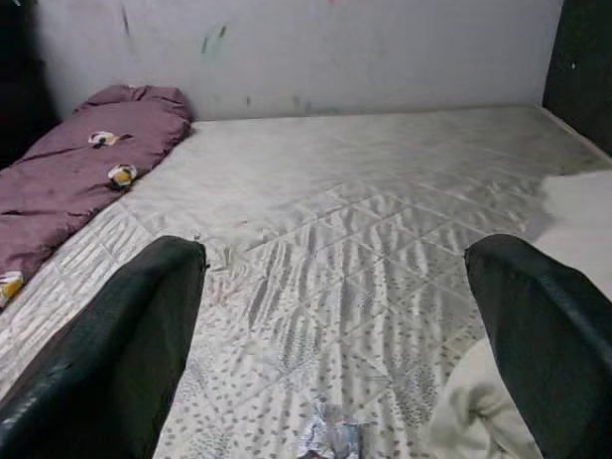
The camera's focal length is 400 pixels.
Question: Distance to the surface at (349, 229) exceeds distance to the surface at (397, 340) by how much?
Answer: About 242 mm

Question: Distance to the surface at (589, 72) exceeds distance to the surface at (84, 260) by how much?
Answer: About 225 mm

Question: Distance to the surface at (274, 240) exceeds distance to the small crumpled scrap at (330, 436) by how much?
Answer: About 361 mm

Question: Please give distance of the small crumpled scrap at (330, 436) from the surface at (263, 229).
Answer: About 473 mm

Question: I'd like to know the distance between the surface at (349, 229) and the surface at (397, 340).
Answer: About 291 mm

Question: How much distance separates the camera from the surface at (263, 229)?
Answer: About 839 mm

